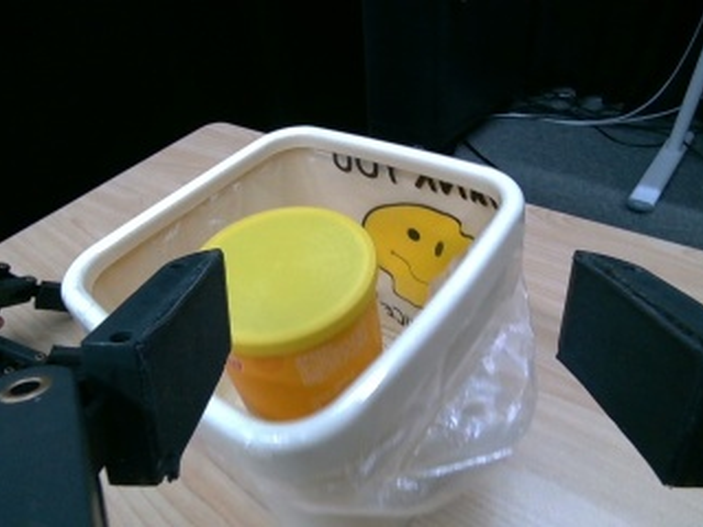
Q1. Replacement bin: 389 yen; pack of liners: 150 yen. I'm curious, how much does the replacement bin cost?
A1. The replacement bin costs 389 yen.

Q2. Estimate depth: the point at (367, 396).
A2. 13.8 centimeters.

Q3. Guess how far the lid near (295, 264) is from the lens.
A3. 17.5 centimeters.

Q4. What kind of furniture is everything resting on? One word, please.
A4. Table

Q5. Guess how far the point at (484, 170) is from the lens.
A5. 21.3 centimeters.

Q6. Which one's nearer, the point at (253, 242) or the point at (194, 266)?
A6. The point at (194, 266).

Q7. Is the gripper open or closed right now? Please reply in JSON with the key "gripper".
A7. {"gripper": "open"}

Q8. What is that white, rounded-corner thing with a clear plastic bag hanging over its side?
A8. It is a small open bin with a plastic liner.

